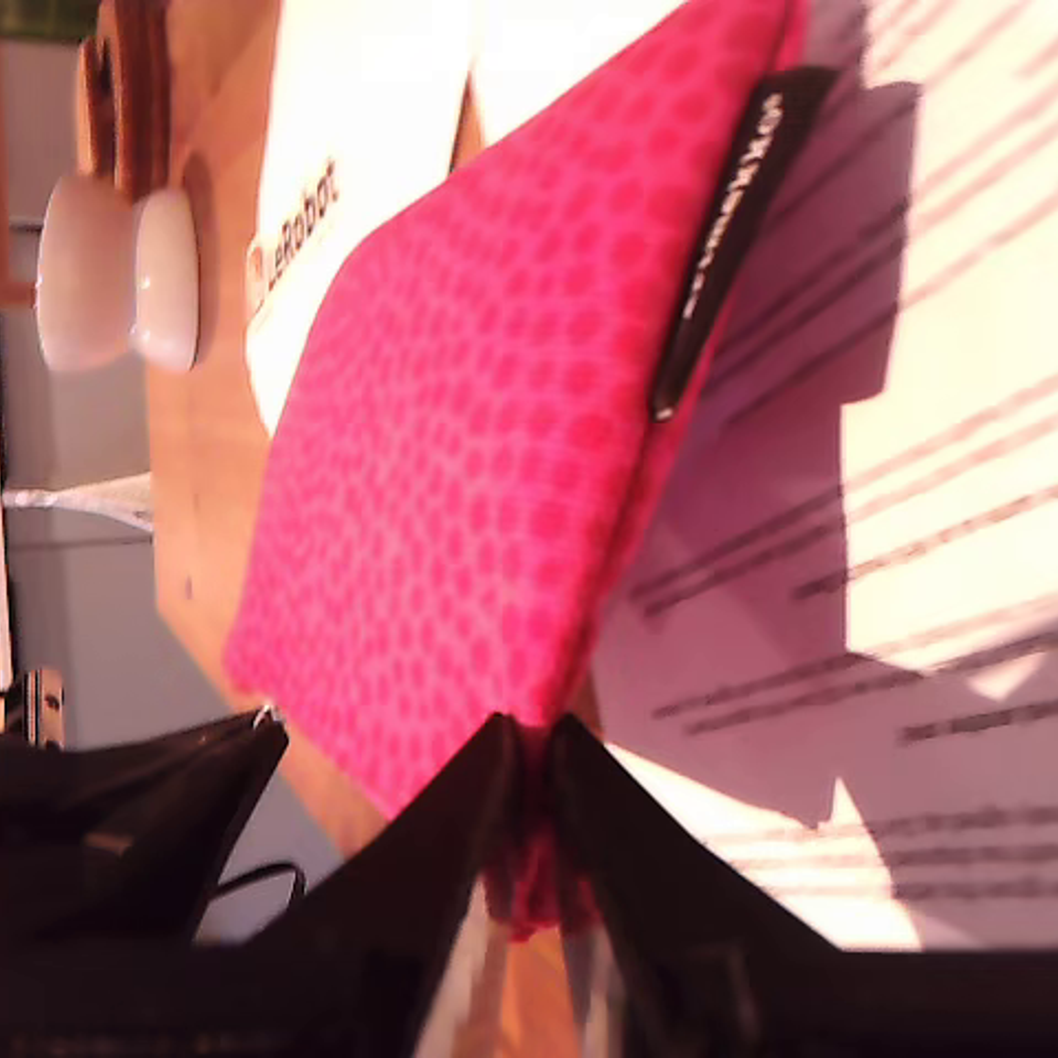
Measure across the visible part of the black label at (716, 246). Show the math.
True span ≈ 4.5 cm
Edges: (648, 391), (802, 67)
Span in the image = sqrt((802 - 648)^2 + (391 - 67)^2) = 359 px
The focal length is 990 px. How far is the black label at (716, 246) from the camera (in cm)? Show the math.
Depth = focal length * true span / span in the image = 990 * 4.5 / 359 = 12.4 cm
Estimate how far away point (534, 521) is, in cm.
13.9
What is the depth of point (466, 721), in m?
0.145
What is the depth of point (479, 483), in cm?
15.4
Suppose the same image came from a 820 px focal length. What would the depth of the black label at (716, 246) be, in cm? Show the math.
Depth = focal length * true span / span in the image = 820 * 4.5 / 359 = 10.3 cm
